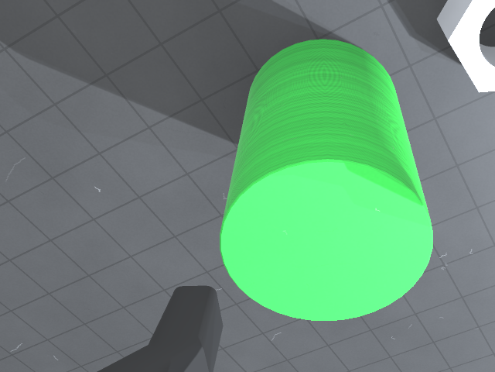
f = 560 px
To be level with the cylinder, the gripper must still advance 23 millimeters.
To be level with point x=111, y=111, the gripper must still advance 101 millimeters.
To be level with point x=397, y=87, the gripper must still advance 103 millimeters.
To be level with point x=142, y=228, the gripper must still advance 103 millimeters.
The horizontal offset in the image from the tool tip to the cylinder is 14 millimeters left.
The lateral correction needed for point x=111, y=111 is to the left.
